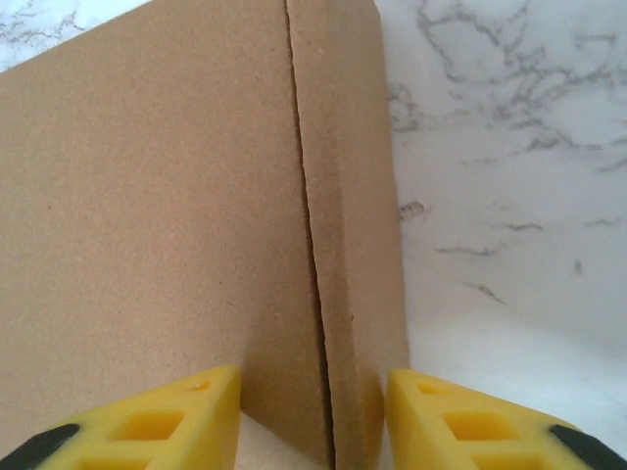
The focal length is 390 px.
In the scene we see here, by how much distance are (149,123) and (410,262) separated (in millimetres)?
88

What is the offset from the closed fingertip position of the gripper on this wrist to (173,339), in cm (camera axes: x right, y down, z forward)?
(-4.0, -0.7, 1.6)

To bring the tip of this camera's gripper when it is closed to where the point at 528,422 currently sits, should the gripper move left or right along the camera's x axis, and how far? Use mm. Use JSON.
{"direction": "right", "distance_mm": 36}

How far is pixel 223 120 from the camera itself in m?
0.096

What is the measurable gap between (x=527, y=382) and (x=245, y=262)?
88mm

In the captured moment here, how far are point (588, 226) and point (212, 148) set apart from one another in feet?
0.331

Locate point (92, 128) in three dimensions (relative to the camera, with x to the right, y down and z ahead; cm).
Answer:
(-6.9, -3.4, 11.9)

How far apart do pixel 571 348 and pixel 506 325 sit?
0.056ft

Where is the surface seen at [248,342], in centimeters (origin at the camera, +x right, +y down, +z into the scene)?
(-1.6, 2.6, 9.8)

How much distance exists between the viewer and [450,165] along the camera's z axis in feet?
0.378

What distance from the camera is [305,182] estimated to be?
87 mm

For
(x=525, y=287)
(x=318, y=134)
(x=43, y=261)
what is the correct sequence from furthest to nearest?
(x=43, y=261) > (x=525, y=287) > (x=318, y=134)

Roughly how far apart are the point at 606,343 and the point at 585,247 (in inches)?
1.03

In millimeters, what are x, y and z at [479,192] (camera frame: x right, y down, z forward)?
(49, -13, 112)

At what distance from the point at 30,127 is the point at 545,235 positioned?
17.0cm

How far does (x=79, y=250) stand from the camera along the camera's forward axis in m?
0.126

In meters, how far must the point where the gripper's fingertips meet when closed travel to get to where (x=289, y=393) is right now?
0.007

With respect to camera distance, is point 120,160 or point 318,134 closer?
point 318,134

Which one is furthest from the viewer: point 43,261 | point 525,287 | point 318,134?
point 43,261

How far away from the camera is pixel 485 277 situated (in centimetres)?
11.4

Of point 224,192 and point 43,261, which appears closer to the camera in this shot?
point 224,192

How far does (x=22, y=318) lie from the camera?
14.3cm

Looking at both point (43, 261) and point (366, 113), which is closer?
point (366, 113)

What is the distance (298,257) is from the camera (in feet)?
0.294

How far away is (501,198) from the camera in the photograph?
4.33 inches

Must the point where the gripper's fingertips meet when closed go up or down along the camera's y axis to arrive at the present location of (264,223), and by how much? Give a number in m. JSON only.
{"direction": "up", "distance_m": 0.040}

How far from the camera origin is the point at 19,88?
13.6 cm
